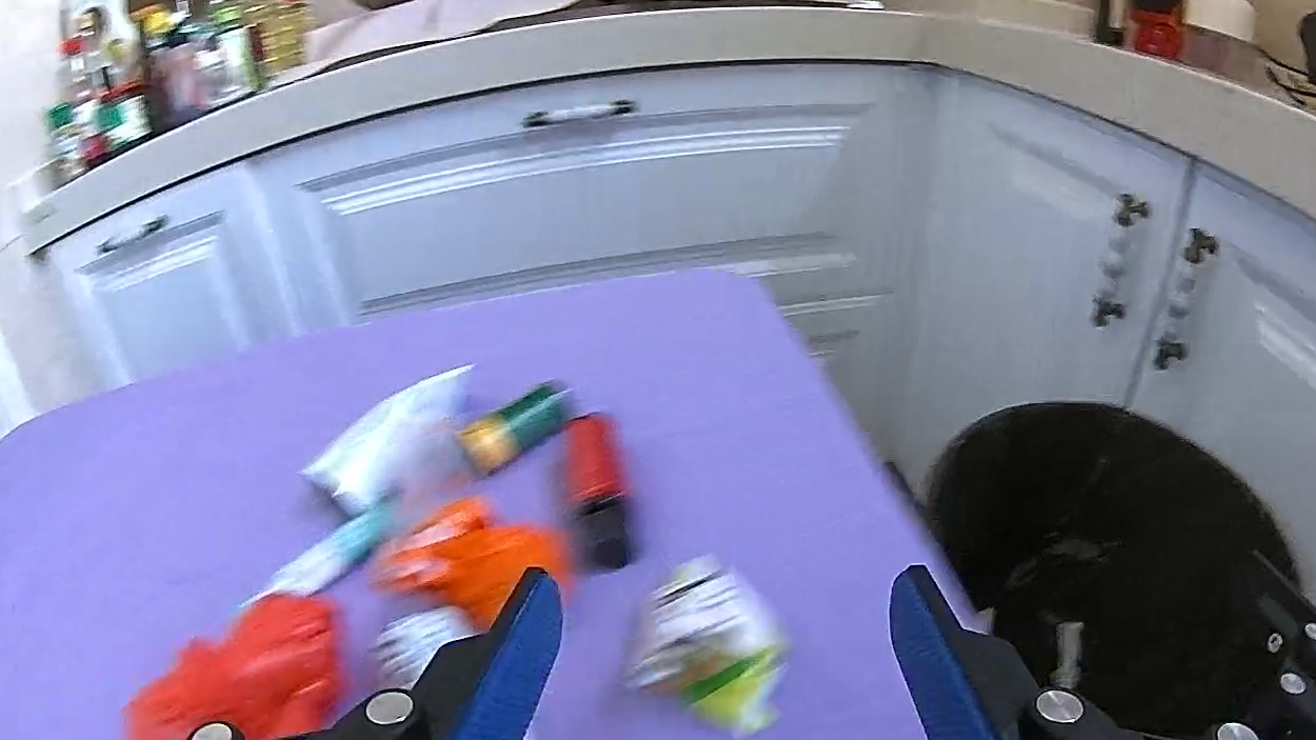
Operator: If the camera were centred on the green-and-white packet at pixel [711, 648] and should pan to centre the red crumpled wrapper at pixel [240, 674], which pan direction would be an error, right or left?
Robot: right
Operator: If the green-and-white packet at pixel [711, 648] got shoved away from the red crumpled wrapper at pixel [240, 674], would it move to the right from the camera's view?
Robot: yes
